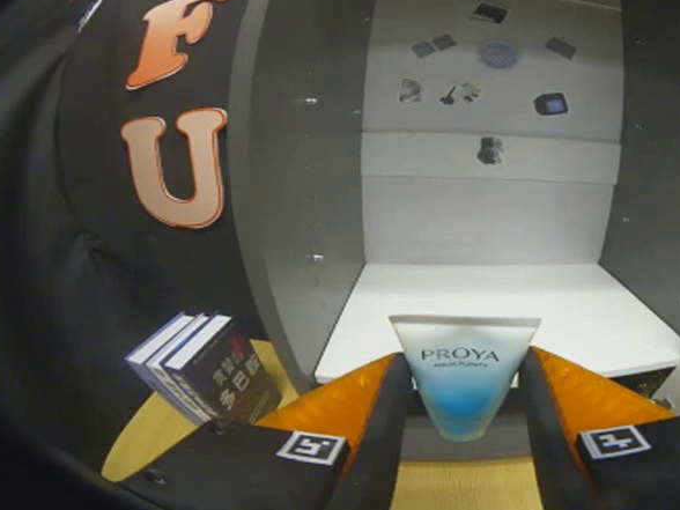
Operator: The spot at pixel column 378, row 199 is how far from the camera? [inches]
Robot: It's roughly 22.1 inches from the lens.
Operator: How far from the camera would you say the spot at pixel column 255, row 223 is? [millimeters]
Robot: Somewhere near 243 millimeters.
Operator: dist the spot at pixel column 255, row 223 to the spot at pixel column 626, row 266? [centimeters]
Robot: About 48.6 centimeters apart.
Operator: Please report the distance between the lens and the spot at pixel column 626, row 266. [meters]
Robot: 0.421 meters from the camera.
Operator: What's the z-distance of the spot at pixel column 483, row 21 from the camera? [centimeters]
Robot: Depth: 42.1 centimeters.
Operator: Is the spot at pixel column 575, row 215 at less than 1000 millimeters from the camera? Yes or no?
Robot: Yes.
